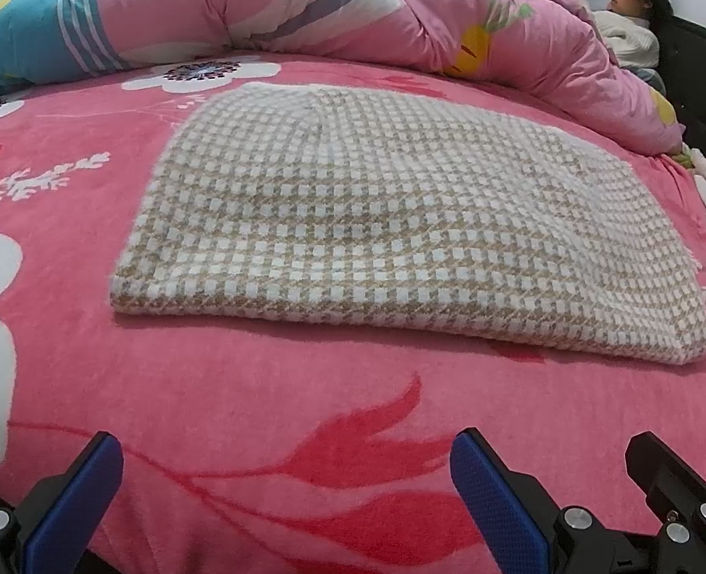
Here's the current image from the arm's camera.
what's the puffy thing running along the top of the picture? it's a thick, mostly pink quilt bunched up on the bed.
Distance from camera: which is greater, the spot at pixel (257,552) or the spot at pixel (567,106)? spot at pixel (567,106)
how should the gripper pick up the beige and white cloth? pinch it gently by an edge and lift slowly so it doesn't snag or bunch up the bedding underneath.
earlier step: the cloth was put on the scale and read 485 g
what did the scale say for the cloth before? 485 g
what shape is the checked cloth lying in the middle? roughly a flat rectangle
